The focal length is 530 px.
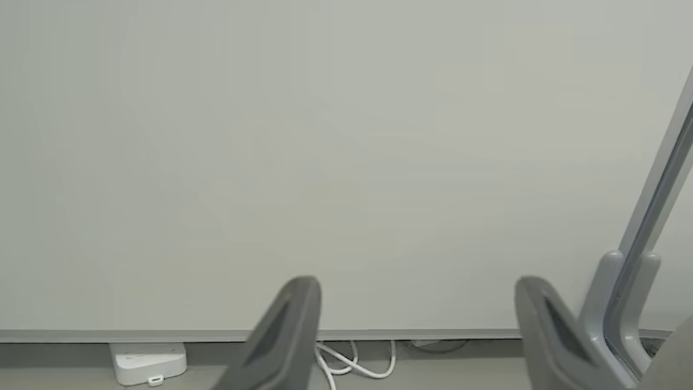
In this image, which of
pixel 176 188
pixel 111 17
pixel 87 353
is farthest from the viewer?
pixel 87 353

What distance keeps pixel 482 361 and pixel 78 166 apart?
663 mm

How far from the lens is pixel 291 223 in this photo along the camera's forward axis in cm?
71.5

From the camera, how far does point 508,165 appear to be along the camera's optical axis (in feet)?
2.351

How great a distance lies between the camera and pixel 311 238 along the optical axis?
2.380 ft

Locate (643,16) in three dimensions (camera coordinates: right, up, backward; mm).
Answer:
(385, 236, -652)

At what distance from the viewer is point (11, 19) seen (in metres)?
0.589

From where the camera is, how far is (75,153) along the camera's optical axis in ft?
2.125

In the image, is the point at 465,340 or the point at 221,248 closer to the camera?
the point at 221,248

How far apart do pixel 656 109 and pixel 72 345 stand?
929 mm

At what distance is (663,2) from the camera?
25.48 inches

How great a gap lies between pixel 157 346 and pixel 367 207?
370 millimetres

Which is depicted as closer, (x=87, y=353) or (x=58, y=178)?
(x=58, y=178)

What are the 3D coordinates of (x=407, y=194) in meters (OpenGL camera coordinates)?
(0.085, 0.001, -0.717)

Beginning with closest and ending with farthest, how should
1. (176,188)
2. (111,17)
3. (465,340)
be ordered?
(111,17), (176,188), (465,340)

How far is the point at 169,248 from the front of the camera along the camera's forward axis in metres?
0.709

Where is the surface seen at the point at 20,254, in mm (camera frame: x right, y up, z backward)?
(-390, -74, -690)

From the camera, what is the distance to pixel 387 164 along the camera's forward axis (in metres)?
0.695

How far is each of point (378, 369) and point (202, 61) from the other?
0.519 m

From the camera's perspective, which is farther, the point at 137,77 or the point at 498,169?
the point at 498,169

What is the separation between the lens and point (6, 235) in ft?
2.226

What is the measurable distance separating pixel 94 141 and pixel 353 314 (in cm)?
40.0

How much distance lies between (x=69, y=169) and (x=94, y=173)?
2.6cm
